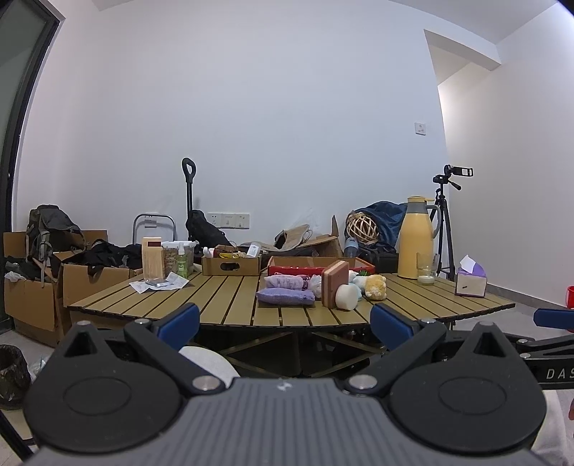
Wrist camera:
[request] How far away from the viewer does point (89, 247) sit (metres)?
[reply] 1.42
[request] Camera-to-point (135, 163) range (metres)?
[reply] 1.50
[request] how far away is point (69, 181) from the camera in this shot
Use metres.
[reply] 1.45
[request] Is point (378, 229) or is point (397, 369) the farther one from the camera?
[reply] point (378, 229)
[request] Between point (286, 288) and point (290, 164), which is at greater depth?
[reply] point (290, 164)
